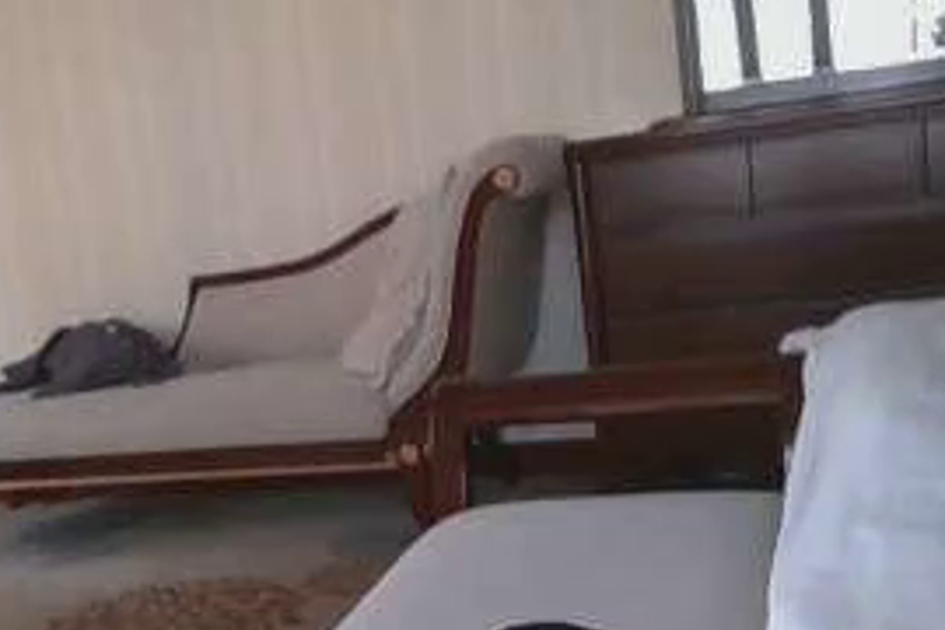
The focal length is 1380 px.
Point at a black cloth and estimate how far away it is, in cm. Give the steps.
Location: (99, 355)
Endpoints: (9, 366), (165, 347)
Size in the image = sqrt((165 - 9)**2 + (366 - 347)**2) = 157 px
Actual size ~ 45.6 cm
Distance from the camera = focal length * actual size / size in the image = 1380 * 45.6 / 157 = 400.8 cm
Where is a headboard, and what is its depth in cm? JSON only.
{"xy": [729, 232], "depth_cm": 303.0}
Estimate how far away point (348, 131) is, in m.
3.74
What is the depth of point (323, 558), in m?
3.20
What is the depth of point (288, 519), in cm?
362.6
